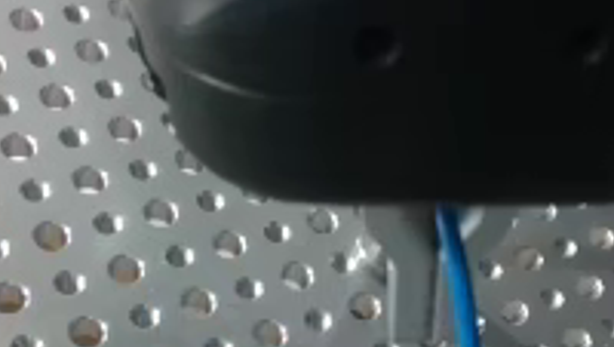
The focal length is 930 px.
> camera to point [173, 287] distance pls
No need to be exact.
~24 cm
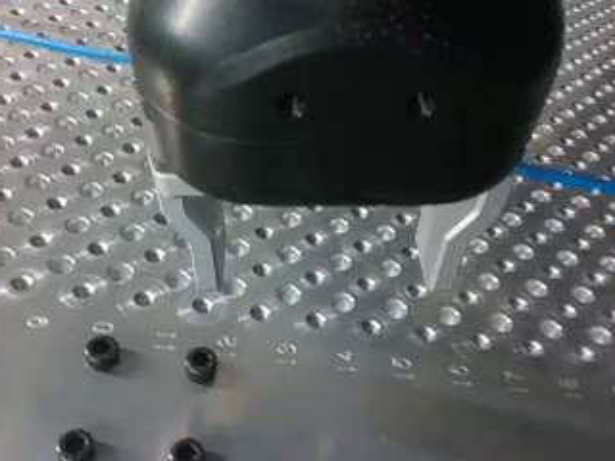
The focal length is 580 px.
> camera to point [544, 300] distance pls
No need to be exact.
~23 cm
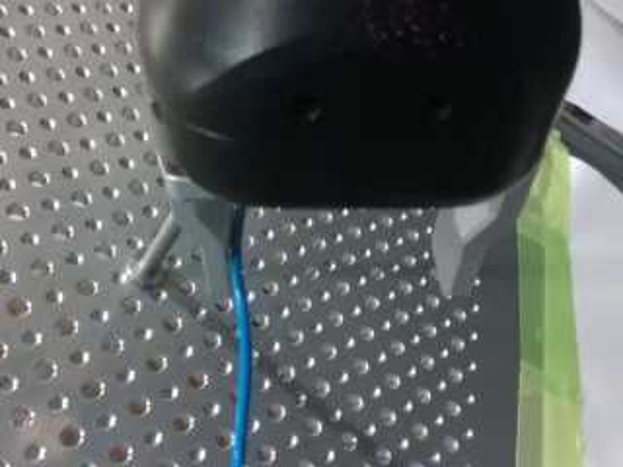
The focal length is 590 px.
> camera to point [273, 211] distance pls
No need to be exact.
~33 cm
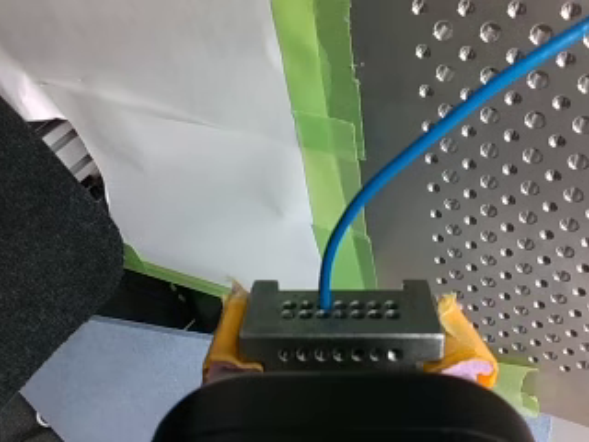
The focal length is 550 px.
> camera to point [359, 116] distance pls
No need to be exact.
~29 cm
